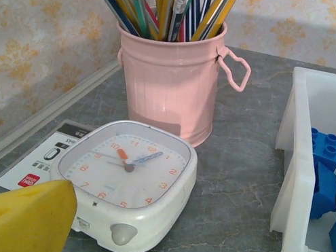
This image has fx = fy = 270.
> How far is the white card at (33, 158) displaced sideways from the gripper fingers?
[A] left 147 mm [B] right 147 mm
[A]
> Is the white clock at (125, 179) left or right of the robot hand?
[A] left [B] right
[A]
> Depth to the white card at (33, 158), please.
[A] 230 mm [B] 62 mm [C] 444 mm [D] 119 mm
[A]
